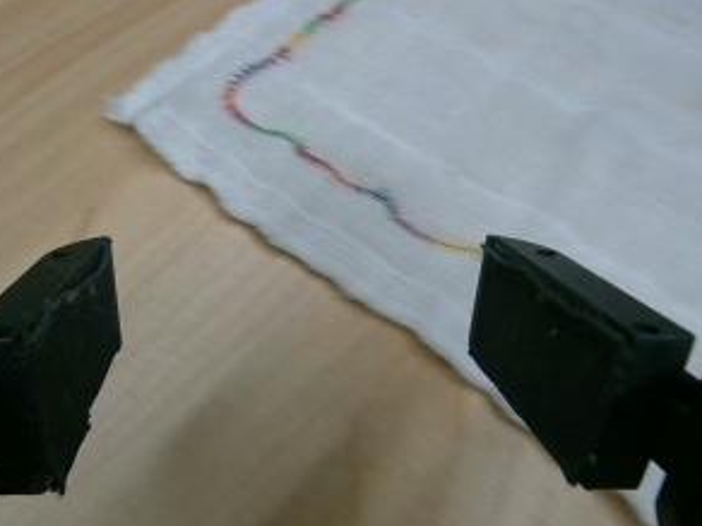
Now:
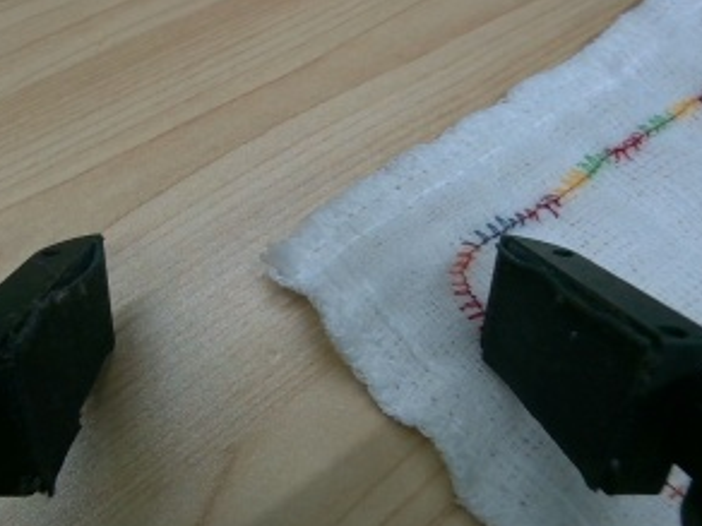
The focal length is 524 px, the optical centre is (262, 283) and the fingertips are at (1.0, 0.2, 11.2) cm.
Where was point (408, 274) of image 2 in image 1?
[195, 104]
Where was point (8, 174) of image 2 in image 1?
out of view
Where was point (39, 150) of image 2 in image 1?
out of view
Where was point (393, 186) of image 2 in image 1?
[186, 59]
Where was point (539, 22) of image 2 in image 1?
out of view
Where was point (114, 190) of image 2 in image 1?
[8, 89]
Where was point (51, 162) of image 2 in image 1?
out of view
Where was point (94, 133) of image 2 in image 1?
out of view
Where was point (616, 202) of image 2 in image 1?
[324, 45]
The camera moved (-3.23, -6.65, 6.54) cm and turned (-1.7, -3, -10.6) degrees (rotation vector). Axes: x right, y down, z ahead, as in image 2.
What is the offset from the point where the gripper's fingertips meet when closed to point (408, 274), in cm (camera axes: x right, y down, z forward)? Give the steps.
In image 1: (195, 104)
Lens distortion: small
With the camera's turn undone = (195, 104) rotated by (1.7, 3, 10.6) degrees = (258, 80)
Disparity in y = 80 − 274 = -194 px
Pixels from centre = 80 − 283 = -203 px
Depth = (focal length × move down − pixels from centre × move ahead) ÷ disparity = (524 × (-6.65) − (-203) × 6.54) ÷ (-194) = (-3484.6 − (-1327.62)) ÷ (-194) = -2156.98 ÷ (-194) = 11.1 cm
Right of the camera = (x − centre x) × depth ÷ focal length = (408 − 262) × 11.1 ÷ 524 = 3.1 cm
Down from the camera = (y − centre y) × depth ÷ focal length = (274 − 283) × 11.1 ÷ 524 = -0.2 cm
From the fingertips = (right, down, depth) − fingertips = (3.1, -0.2, 11.1) − (1.0, 0.2, 11.2) = (2.1, -0.4, -0.1) cm
Between the fingers? maybe
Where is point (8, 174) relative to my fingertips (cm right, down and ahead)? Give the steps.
In image 1: out of view, so can't triangulate
Depth ≈ 11.8 cm
Right of the camera = (x − centre x) × depth ÷ focal length = (8 − 262) × 11.8 ÷ 524 = -5.7 cm
Down from the camera = (y − centre y) × depth ÷ focal length = (174 − 283) × 11.8 ÷ 524 = -2.5 cm
From the fingertips = (right, down, depth) − fingertips = (-5.7, -2.5, 11.8) − (1.0, 0.2, 11.2) = (-6.7, -2.7, 0.6) cm
Between the fingers? no
